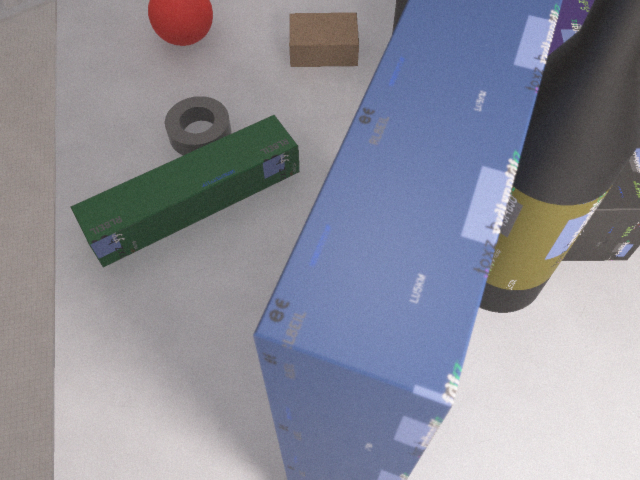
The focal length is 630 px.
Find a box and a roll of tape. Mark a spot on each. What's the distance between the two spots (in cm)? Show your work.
Box: pixel (186, 190), depth: about 51.0 cm
Roll of tape: pixel (192, 114), depth: about 58.9 cm
Offset in the image plane: about 7.8 cm
Depth offset = 58.9 - 51.0 = 7.9 cm
Distance = sqrt(offset in the image plane^2 + depth offset^2) = sqrt(7.8^2 + 7.9^2) = 11.1 cm
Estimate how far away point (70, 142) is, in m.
0.58
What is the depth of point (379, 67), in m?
0.22
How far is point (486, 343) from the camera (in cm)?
48.2
